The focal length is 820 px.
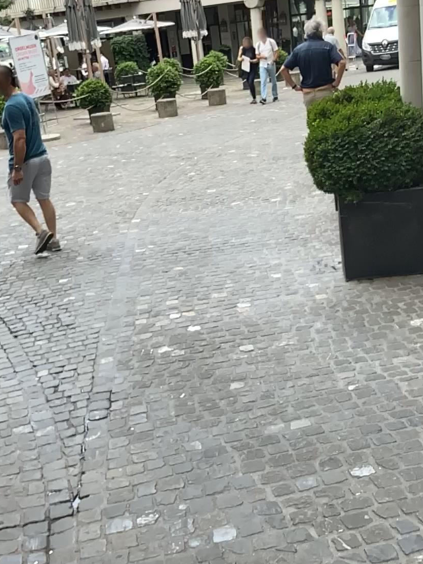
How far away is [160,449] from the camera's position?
353 cm

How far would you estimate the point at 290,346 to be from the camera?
4477mm

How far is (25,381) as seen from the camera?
4.59m

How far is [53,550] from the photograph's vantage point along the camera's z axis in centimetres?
288

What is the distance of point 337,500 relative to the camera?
2.89 meters

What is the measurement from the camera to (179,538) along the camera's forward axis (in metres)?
2.82

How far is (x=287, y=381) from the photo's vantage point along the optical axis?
4026mm

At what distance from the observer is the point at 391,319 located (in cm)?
465
